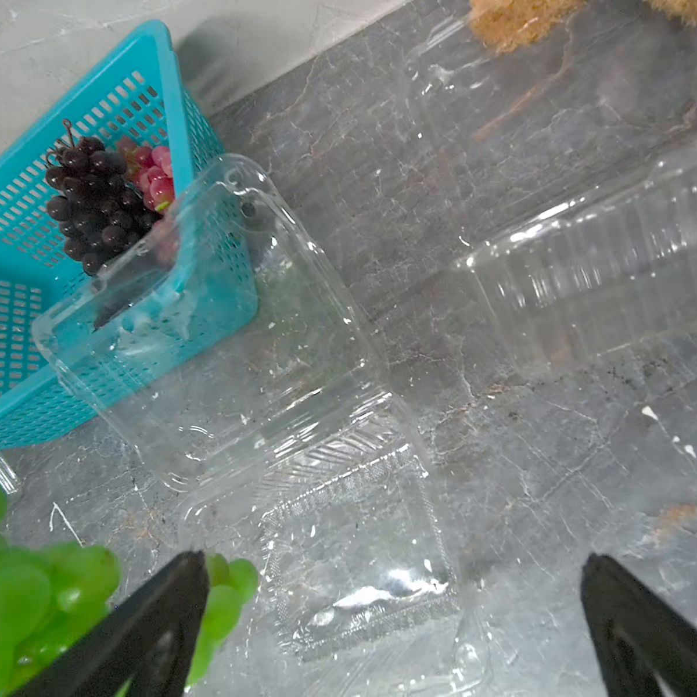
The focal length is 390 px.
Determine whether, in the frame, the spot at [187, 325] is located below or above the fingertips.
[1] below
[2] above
[2]
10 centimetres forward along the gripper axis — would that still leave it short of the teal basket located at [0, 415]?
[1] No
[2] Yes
[2]
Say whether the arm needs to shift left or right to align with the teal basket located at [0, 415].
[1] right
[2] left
[2]
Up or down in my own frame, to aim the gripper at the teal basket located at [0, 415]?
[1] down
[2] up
[1]
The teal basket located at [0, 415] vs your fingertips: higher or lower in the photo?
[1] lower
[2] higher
[2]
